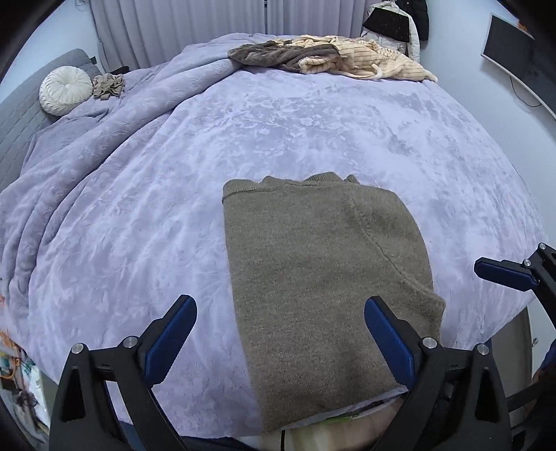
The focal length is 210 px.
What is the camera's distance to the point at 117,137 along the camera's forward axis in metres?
0.360

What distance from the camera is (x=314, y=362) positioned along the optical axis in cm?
14.7

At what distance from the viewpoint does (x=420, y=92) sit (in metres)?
0.509

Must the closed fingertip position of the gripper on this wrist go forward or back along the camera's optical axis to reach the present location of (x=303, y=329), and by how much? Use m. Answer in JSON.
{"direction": "forward", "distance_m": 0.033}

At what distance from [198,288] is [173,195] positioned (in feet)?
0.540

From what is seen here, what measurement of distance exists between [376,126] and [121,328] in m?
0.577

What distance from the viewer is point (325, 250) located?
0.670 feet

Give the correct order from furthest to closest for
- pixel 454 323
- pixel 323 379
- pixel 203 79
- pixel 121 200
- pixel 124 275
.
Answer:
pixel 203 79 → pixel 121 200 → pixel 124 275 → pixel 454 323 → pixel 323 379

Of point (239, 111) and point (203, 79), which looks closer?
point (239, 111)

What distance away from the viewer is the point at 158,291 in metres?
0.223

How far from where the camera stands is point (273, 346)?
6.15 inches

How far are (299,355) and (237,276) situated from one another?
3.58 inches

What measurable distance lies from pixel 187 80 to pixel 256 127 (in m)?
0.336

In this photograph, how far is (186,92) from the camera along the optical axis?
47.0 centimetres

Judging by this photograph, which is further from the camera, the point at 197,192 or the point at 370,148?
the point at 370,148

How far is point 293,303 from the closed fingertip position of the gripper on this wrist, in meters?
0.054

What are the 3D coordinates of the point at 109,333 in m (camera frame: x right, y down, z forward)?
(-0.223, 0.126, 0.193)

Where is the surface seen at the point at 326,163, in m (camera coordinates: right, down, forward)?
(0.075, -0.118, 0.328)

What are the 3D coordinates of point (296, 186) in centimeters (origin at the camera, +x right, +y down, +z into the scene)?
(2.1, -6.2, 26.1)

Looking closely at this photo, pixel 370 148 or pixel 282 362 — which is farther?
pixel 370 148

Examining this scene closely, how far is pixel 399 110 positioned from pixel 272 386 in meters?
0.618

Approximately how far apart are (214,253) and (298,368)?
0.529 ft

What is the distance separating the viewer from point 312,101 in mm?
433

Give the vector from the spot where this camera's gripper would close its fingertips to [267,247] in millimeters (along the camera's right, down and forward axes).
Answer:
(-12, -25, 77)

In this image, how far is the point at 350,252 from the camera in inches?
7.93

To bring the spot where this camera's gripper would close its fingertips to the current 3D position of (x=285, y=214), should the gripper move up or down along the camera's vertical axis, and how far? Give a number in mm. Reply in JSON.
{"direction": "up", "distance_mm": 59}

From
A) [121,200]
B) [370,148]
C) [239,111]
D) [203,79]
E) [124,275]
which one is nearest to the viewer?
[124,275]
